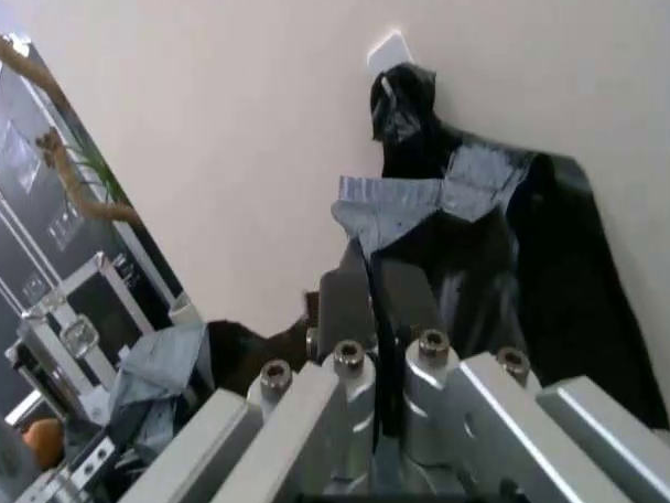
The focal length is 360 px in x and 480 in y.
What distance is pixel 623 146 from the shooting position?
14.59 inches

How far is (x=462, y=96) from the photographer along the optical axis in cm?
41.5

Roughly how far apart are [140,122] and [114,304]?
0.617 metres

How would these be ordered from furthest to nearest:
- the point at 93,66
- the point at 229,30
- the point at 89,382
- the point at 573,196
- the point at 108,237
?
1. the point at 108,237
2. the point at 89,382
3. the point at 93,66
4. the point at 229,30
5. the point at 573,196

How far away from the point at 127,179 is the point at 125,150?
54 mm

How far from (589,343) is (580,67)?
8.27 inches

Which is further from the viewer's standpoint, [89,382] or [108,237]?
[108,237]

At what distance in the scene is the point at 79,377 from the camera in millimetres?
986

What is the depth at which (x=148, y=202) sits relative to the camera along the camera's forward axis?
0.727 metres

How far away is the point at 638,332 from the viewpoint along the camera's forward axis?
36.5cm

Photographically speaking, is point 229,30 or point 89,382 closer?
point 229,30

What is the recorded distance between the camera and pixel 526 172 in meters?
0.312

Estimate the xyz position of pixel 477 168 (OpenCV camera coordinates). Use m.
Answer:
(0.134, -0.059, 0.341)

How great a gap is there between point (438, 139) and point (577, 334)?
0.211 meters

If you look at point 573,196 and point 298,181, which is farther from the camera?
point 298,181

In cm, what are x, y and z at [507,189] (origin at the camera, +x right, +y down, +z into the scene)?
(15.2, -4.1, 31.9)

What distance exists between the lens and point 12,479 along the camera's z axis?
4.169 ft

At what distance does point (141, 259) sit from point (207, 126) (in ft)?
3.179

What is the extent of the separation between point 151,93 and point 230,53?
0.615ft

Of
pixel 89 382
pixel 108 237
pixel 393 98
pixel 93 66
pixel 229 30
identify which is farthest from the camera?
pixel 108 237

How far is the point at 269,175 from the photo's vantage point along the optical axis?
0.573 metres

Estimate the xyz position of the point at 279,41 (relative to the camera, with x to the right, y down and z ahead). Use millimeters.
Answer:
(-75, -211, 477)

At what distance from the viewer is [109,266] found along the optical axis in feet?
3.544
